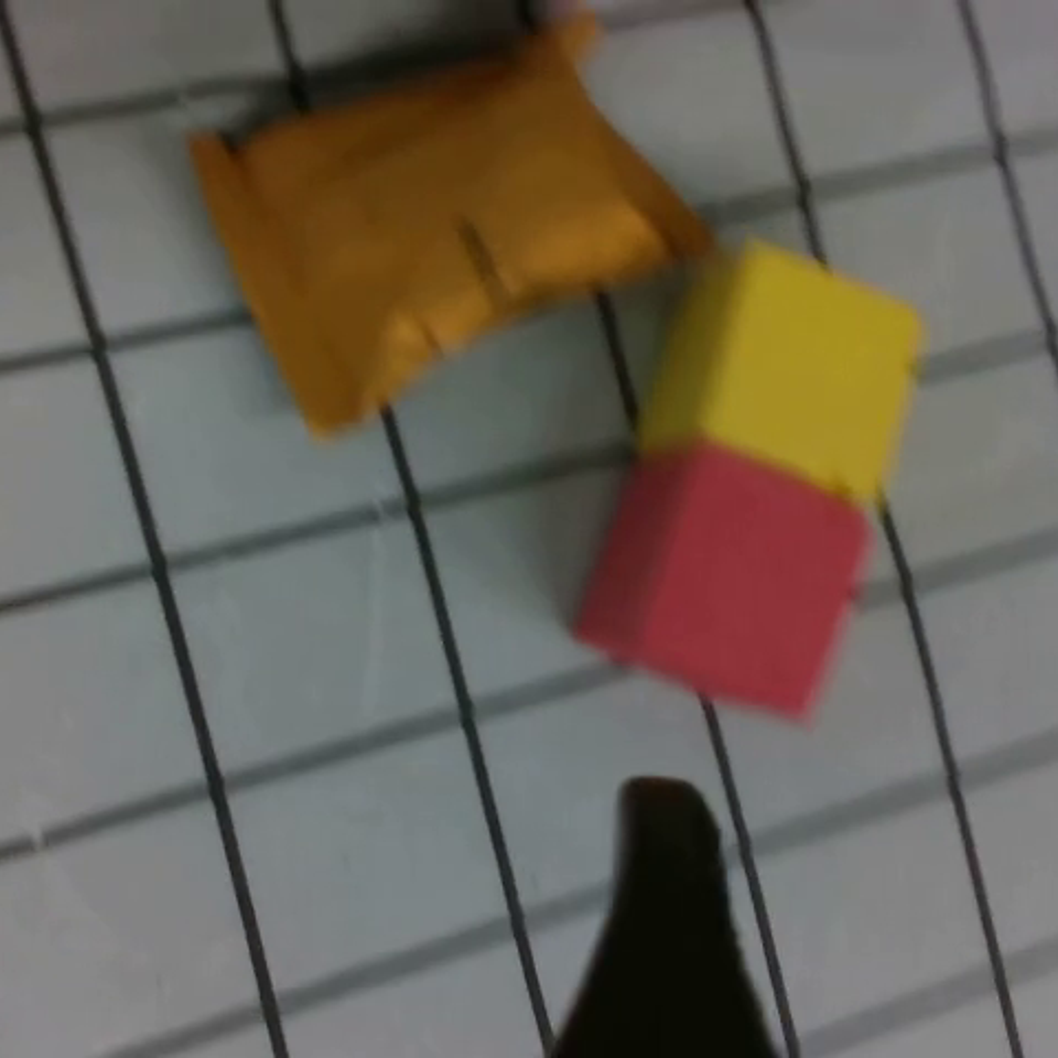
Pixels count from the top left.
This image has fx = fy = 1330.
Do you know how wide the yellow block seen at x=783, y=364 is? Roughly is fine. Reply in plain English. I'd say 0.05 m.
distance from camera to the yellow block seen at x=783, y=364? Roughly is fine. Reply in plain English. I'd say 0.24 m.
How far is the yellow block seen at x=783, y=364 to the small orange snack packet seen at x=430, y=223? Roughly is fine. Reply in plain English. approx 0.07 m
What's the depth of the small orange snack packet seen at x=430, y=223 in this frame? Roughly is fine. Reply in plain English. It's roughly 0.25 m from the lens.
